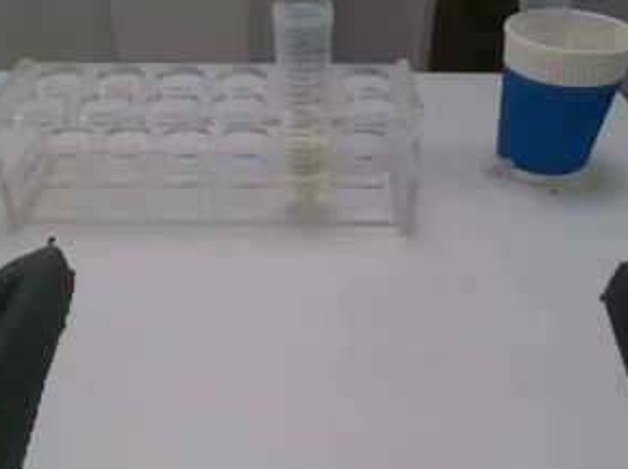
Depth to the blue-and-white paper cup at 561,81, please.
That's 41 centimetres.
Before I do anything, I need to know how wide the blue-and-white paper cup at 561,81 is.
6 centimetres wide.
